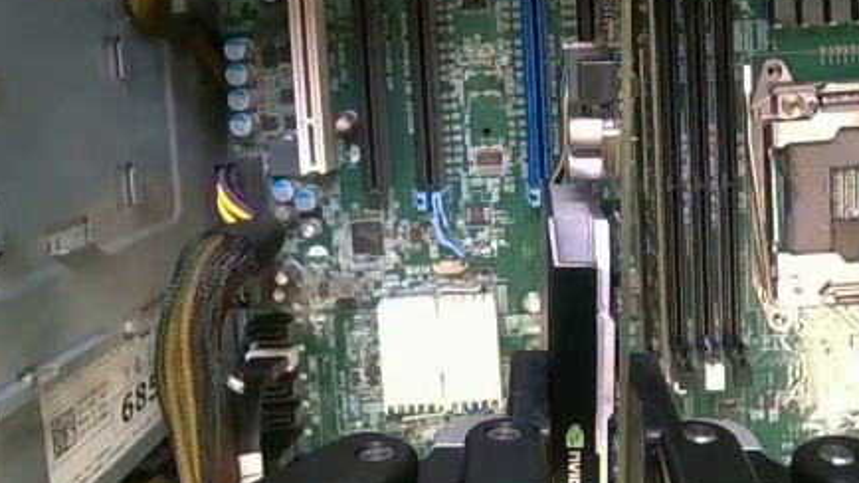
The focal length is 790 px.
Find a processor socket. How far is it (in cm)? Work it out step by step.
Position in the image: (852, 159)
Edges: (848, 84), (855, 301)
Size in the image = √((855 − 848)² + (301 − 84)²) = 217 px
True size ≈ 8.2 cm
Depth = focal length × true size / size in the image = 790 × 8.2 / 217 = 29.9 cm
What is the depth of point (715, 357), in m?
0.29
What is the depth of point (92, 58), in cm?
21.8
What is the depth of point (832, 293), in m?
0.29
